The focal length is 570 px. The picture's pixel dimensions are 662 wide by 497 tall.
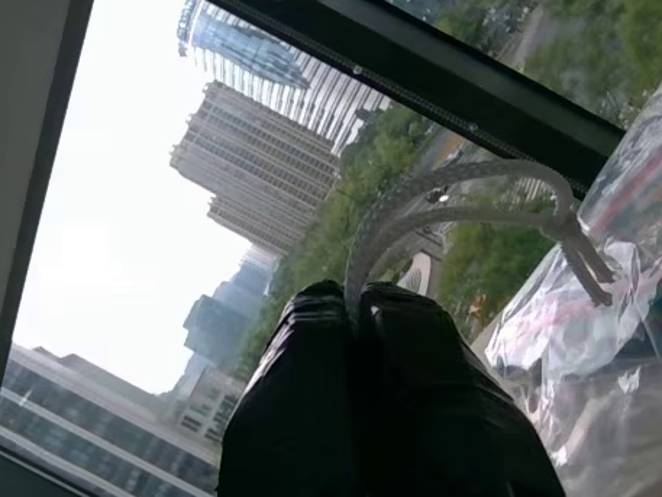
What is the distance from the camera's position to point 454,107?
880 mm

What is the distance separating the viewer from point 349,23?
906 mm

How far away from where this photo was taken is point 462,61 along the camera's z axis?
901 millimetres

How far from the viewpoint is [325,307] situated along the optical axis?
0.273ft

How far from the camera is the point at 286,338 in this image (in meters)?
0.075

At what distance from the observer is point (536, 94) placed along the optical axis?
87.5 cm
